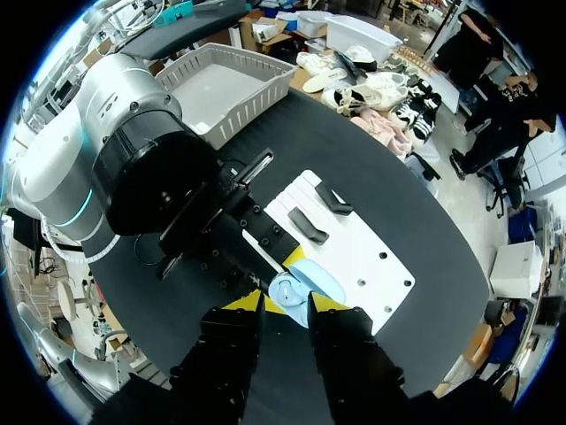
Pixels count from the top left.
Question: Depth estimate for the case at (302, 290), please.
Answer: 0.125 m

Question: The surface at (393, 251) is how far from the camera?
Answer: 0.303 m

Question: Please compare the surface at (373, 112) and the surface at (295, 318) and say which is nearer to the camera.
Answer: the surface at (295, 318)

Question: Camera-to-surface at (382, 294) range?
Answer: 0.281 m

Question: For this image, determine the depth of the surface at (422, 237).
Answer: 0.308 m

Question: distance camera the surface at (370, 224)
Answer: 0.311 m

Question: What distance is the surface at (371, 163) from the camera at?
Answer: 0.334 m

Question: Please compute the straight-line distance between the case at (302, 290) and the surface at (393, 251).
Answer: 0.258 m

